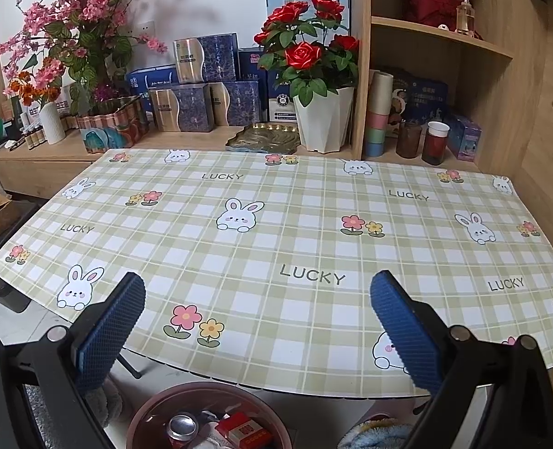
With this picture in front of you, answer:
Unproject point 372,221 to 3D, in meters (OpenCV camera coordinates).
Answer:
(0.177, -0.004, 0.499)

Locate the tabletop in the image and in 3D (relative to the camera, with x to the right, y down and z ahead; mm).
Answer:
(304, 224), at (50, 0, 495)

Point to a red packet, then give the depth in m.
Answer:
(243, 430), 0.419 m

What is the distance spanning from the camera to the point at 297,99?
0.68m

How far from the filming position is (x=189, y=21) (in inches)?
33.15

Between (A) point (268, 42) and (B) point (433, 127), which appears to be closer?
(A) point (268, 42)

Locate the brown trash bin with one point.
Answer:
(149, 430)

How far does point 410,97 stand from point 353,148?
1.121 feet

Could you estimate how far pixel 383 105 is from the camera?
2.130ft

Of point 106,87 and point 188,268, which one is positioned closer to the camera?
point 188,268

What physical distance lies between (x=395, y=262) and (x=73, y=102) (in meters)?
1.36

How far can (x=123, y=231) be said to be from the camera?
0.48 metres

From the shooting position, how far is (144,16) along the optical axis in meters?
0.83

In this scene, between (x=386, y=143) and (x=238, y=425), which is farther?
(x=386, y=143)

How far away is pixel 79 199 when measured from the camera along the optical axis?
1.844 ft

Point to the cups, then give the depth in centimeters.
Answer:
(435, 142), 67.8 centimeters

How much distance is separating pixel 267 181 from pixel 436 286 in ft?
1.32

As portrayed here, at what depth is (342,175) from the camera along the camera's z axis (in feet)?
2.05

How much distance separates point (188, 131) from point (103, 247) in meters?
0.61

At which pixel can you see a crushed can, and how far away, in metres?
(182, 428), 0.399 metres

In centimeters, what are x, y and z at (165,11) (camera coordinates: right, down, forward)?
(-43.3, -83.6, 81.7)

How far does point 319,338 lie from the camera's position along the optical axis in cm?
32.9
